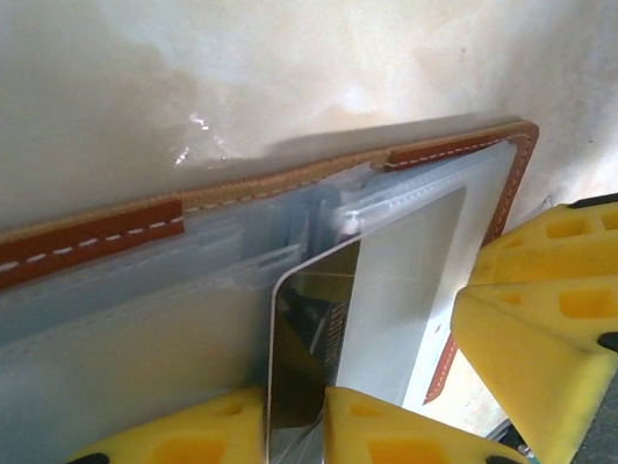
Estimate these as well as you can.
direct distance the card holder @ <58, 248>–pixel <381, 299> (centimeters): 6.8
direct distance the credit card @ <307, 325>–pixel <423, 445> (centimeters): 2.6
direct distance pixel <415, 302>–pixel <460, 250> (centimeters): 1.9
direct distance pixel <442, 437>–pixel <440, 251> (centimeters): 5.1
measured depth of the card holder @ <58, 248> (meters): 0.054
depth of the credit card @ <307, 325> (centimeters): 7.7
